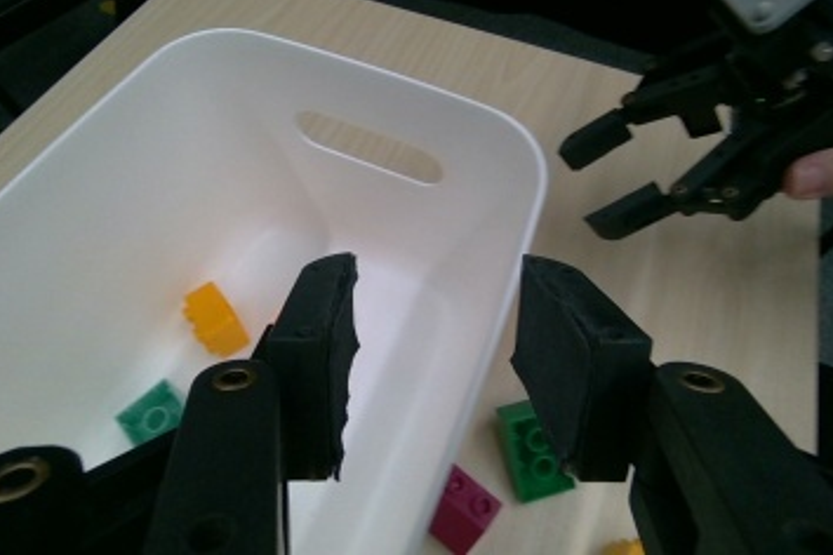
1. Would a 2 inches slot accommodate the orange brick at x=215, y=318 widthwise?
yep
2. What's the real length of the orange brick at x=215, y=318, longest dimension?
approximately 1.6 inches
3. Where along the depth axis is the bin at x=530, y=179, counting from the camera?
approximately 8.1 inches
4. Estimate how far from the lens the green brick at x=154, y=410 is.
approximately 10.5 inches
